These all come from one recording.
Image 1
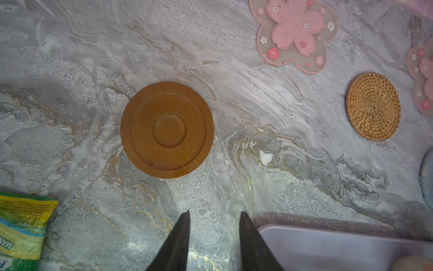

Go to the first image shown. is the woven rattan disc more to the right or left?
right
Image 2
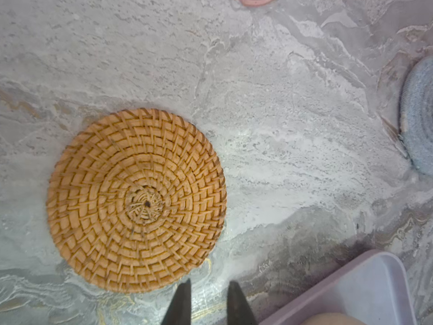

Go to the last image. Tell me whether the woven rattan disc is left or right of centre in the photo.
left
